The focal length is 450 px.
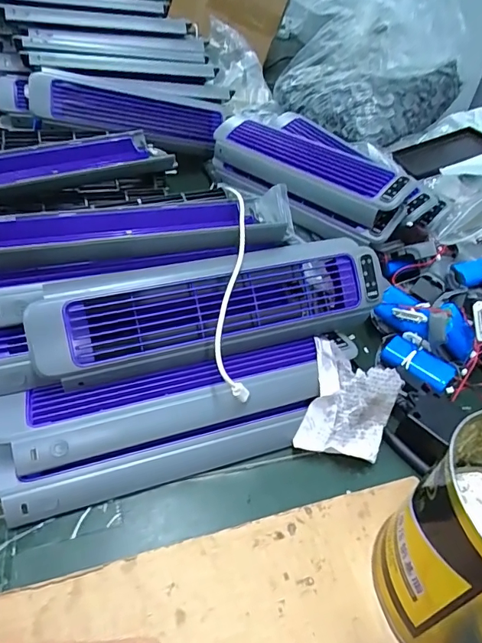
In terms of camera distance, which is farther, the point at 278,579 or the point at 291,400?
the point at 291,400

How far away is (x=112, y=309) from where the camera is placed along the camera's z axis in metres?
0.33

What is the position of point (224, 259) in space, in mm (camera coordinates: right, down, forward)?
(-14, -53, 379)

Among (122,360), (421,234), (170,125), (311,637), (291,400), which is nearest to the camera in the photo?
(311,637)

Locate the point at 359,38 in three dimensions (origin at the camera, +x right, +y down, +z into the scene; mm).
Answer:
(184, -437, 696)

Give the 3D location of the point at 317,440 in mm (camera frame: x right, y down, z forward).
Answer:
(65, 101, 382)

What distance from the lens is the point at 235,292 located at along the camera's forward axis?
14.29 inches

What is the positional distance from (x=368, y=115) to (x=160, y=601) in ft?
2.20

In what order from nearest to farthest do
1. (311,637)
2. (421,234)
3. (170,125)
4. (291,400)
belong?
(311,637) < (291,400) < (421,234) < (170,125)

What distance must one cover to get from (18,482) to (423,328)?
378 millimetres

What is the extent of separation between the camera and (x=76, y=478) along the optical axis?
0.32 m

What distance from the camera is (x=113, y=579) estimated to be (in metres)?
0.29

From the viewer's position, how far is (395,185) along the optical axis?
499 mm

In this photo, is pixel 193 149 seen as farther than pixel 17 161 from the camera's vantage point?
Yes

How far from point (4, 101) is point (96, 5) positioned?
0.20 metres

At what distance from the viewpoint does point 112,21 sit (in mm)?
627

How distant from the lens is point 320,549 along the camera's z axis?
320 mm

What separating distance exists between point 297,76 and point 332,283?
50.5 centimetres

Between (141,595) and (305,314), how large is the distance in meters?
0.24

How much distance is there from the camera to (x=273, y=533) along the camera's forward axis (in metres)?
0.33

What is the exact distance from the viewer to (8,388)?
0.34 m

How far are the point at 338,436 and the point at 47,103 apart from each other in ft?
1.83
